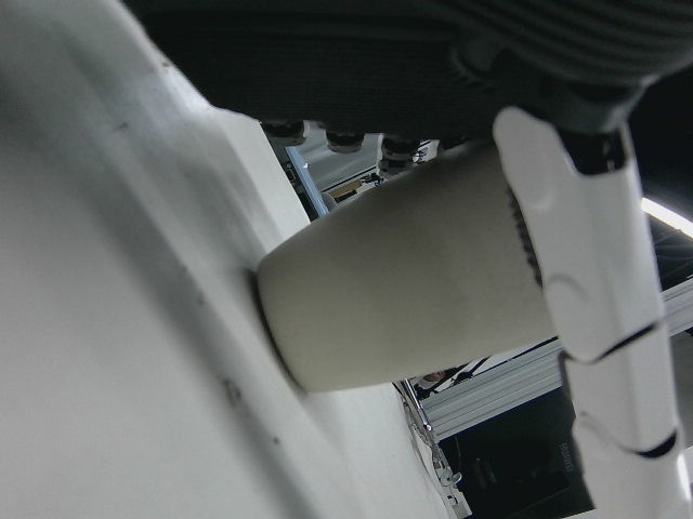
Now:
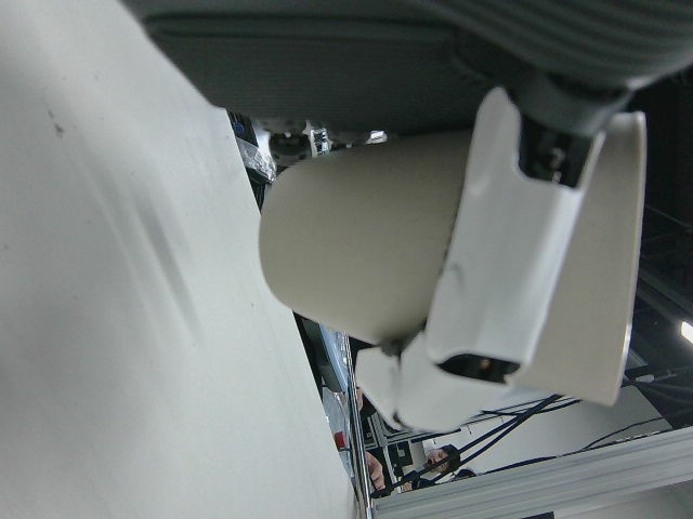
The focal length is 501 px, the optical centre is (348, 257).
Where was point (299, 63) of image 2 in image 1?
on the gripper
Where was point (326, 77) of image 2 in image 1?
on the gripper
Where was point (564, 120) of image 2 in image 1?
on the gripper
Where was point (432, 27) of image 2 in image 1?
on the gripper
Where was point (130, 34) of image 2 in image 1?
out of view
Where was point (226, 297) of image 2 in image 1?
[288, 227]
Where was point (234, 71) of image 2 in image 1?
on the gripper
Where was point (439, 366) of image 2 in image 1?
on the gripper
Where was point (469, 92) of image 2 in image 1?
on the gripper
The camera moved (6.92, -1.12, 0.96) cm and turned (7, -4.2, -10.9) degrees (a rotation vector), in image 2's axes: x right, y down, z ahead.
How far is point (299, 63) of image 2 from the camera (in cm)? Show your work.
Same point in image 1: it moves with the camera, so can't triangulate
Depth by eye ≈ 7.8 cm
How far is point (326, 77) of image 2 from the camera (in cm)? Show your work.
Same point in image 1: it moves with the camera, so can't triangulate
Depth by eye ≈ 8.2 cm
